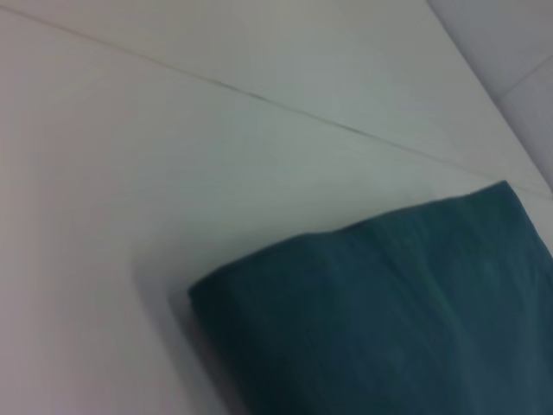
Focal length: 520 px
- am i right that the spot at (220, 54) is further from camera than the spot at (170, 384)
(Y/N)
= Y
- is the camera less than 180mm away from the spot at (394, 207)
(Y/N)
= N
- What's the straight distance from the spot at (170, 384) over to the spot at (187, 37), in mm?
= 240
- What's the depth to the spot at (296, 181), in mm?
= 339
